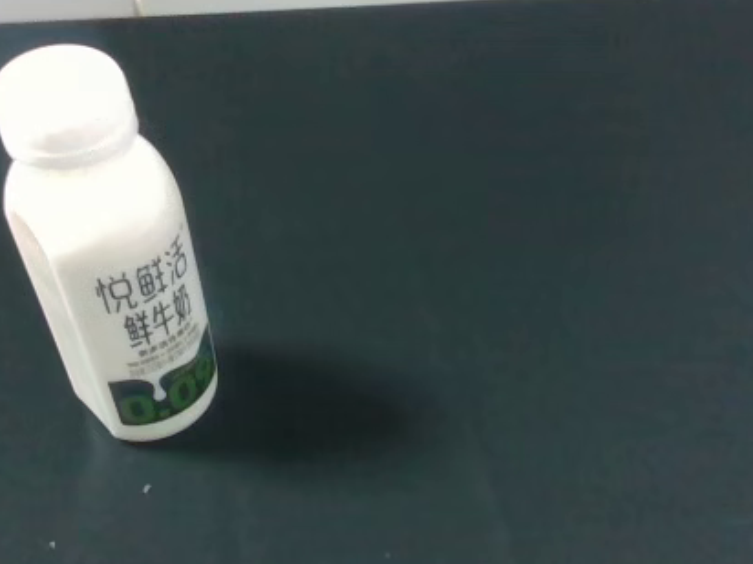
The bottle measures 6 cm across.
